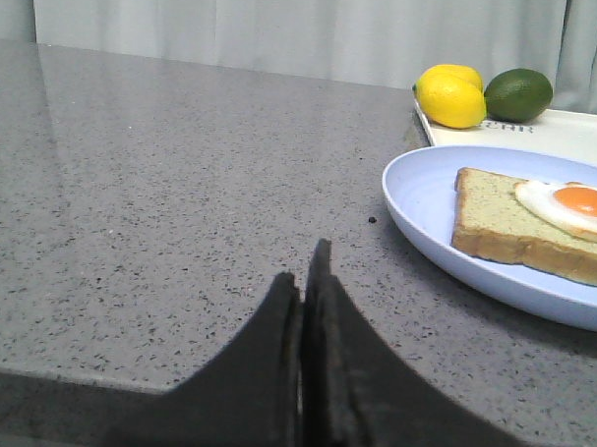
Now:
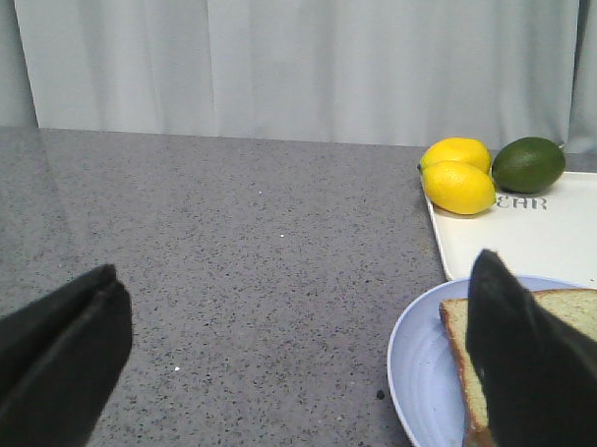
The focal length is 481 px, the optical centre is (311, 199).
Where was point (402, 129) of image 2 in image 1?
[397, 71]
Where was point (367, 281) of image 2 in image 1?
[361, 158]
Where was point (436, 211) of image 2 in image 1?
[428, 122]
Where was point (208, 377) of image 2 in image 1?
[206, 197]
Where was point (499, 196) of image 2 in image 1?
[488, 122]
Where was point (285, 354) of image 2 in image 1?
[281, 191]
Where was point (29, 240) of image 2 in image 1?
[26, 105]
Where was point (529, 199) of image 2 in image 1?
[517, 126]
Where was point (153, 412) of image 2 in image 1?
[151, 211]
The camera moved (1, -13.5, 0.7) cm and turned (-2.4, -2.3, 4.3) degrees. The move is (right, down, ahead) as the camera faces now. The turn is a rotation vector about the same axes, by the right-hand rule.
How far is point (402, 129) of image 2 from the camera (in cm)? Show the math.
In image 1: (397, 71)
Lens distortion: small
Corrected for the turn = (397, 71) rotated by (2.4, 2.3, -4.3) degrees = (407, 41)
Parallax in y = 41 - 129 = -88 px
Pixels from centre = 41 - 199 = -158 px
Depth = (focal length × move down - pixels from centre × move ahead) / parallax = (481 × (-13.5) - (-158) × 0.7) / (-88) = (-6493.5 - (-110.6)) / (-88) = -6382.9 / (-88) = 72.5 cm
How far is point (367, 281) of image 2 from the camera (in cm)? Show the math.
In image 1: (361, 158)
Lens distortion: small
Corrected for the turn = (361, 158) rotated by (2.4, 2.3, -4.3) degrees = (377, 133)
Parallax in y = 133 - 281 = -148 px
Pixels from centre = 133 - 199 = -66 px
Depth = (focal length × move down - pixels from centre × move ahead) / parallax = (481 × (-13.5) - (-66) × 0.7) / (-148) = (-6493.5 - (-46.2)) / (-148) = -6447.3 / (-148) = 43.6 cm
